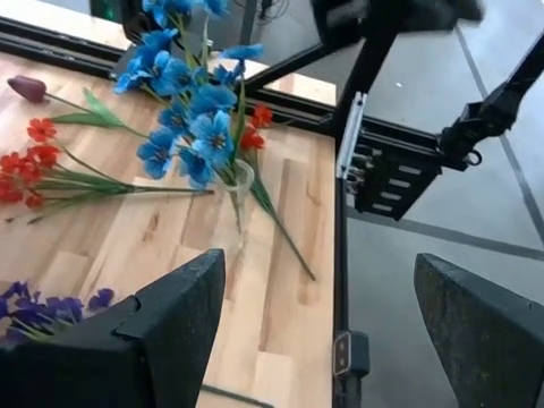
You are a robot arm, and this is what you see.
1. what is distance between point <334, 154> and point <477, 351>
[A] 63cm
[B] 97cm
[A]
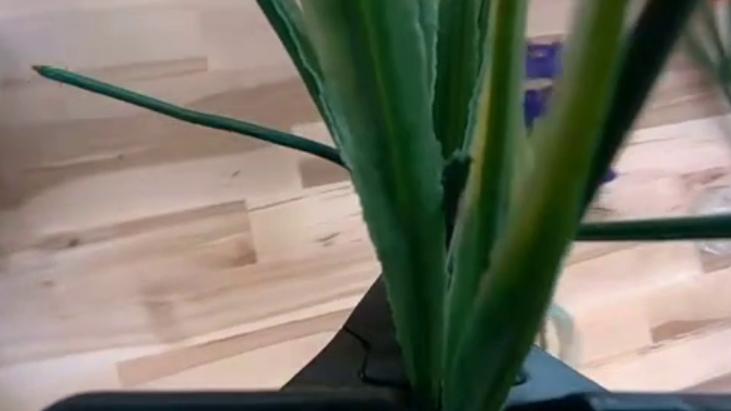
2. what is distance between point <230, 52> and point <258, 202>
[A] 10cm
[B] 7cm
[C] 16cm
[A]
